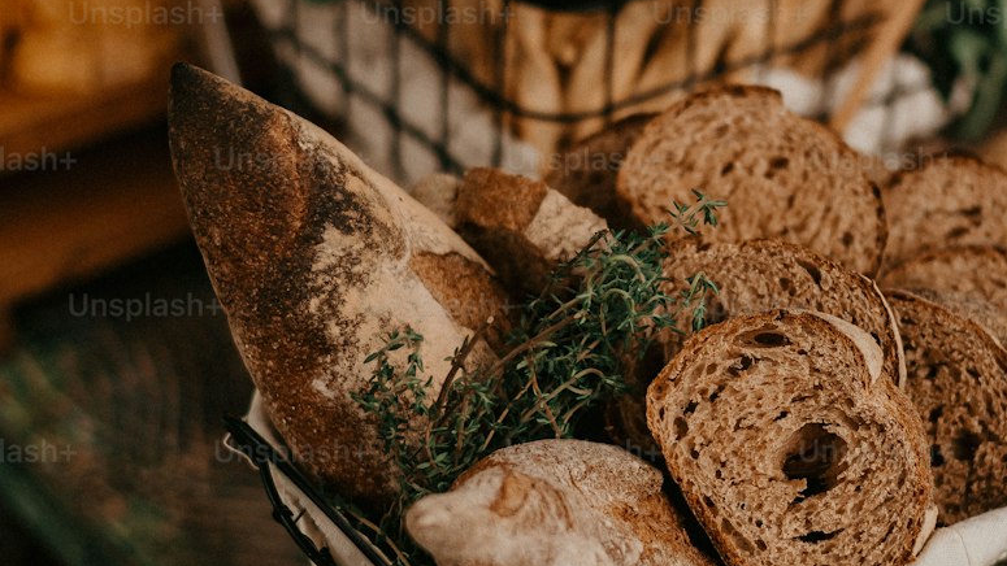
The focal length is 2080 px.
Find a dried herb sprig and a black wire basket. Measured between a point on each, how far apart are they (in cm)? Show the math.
Dried herb sprig: pixel (535, 357), depth: about 62.1 cm
Black wire basket: pixel (582, 40), depth: about 85.2 cm
Gap across the image: about 13.0 cm
Depth gap = 85.2 - 62.1 = 23.1 cm
Total distance = sqrt(gap across the image^2 + depth gap^2) = sqrt(13.0^2 + 23.1^2) = 26.5 cm
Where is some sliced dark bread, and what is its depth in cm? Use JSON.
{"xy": [794, 455], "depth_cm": 62.7}
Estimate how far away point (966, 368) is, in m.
0.642
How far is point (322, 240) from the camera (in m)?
0.619
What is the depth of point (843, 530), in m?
0.598
